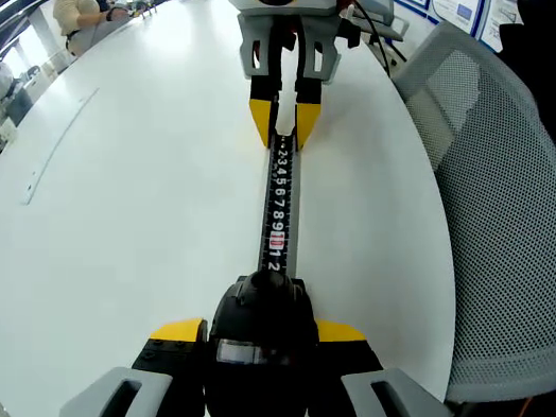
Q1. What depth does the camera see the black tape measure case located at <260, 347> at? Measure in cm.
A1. 6.3 cm.

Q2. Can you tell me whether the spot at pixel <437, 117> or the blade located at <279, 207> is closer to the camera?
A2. The blade located at <279, 207>.

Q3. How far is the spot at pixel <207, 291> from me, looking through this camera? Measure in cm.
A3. 15.8 cm.

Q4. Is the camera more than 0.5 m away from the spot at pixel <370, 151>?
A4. No.

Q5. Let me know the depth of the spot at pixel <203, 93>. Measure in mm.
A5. 271 mm.

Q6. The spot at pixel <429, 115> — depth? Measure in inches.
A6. 10.2 in.

